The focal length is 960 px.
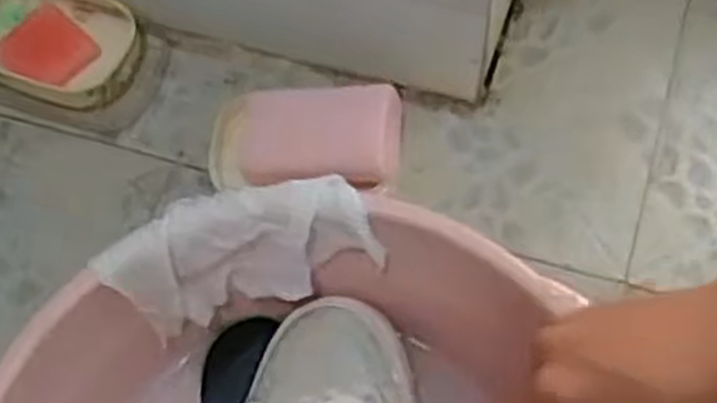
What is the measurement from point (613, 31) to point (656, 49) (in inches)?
1.26

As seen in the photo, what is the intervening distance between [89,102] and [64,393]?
0.713 ft

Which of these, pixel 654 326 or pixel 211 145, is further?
pixel 211 145

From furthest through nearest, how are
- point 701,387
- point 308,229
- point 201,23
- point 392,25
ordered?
1. point 201,23
2. point 392,25
3. point 308,229
4. point 701,387

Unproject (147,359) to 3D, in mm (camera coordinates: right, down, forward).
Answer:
(-117, 88, 531)

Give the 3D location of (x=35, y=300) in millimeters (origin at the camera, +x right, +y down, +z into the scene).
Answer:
(-206, 64, 612)

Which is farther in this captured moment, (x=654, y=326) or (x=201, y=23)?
(x=201, y=23)

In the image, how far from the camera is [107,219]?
64.1 cm

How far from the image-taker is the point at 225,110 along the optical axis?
647 mm

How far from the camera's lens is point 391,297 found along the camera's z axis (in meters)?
0.543

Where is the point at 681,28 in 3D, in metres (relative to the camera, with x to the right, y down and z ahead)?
(0.229, -0.123, 0.689)

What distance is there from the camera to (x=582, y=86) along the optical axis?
2.180ft

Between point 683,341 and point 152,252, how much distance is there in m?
0.261

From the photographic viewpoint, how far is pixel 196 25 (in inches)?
26.66

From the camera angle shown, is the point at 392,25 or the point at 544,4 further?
the point at 544,4

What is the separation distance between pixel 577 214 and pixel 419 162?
107 mm

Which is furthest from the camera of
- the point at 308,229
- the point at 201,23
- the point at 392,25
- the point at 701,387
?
the point at 201,23

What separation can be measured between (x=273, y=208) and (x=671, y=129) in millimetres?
310

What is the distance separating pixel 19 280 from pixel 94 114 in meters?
0.129

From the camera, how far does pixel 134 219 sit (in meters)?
0.636

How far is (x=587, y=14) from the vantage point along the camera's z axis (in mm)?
694

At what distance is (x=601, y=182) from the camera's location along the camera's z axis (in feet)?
2.078

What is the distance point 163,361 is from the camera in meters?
0.536
